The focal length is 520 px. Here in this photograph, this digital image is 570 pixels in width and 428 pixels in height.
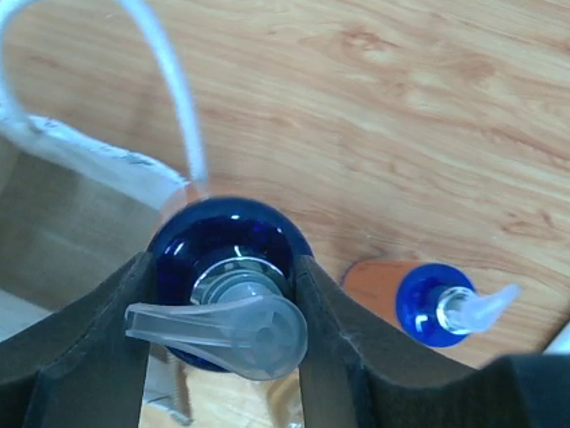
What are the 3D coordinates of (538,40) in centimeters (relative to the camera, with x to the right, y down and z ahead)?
(25.3, -17.4, 53.3)

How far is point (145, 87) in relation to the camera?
45.6 centimetres

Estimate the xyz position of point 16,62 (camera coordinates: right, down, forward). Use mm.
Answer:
(-235, -133, 435)

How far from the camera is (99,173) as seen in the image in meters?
0.405

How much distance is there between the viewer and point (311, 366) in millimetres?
110

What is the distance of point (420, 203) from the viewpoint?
49.8cm

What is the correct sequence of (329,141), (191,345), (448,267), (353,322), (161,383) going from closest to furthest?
1. (353,322)
2. (191,345)
3. (161,383)
4. (448,267)
5. (329,141)

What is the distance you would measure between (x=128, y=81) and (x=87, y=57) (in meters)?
0.041

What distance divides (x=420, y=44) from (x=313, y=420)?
18.36 inches

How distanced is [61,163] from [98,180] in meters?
0.034

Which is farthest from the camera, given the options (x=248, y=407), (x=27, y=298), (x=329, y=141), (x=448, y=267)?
(x=329, y=141)

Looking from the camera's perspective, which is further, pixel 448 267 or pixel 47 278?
pixel 47 278

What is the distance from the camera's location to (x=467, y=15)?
520mm

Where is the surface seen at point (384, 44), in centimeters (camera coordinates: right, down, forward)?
(9.4, -16.2, 50.2)

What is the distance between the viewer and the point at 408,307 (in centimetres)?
34.7

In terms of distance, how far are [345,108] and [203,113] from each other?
0.435ft

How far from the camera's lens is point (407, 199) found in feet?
1.627

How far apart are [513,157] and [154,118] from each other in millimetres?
344

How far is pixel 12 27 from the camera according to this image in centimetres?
43.6

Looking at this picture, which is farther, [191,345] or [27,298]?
[27,298]

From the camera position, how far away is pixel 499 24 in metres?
0.526

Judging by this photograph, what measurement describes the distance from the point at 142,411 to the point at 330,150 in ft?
0.924
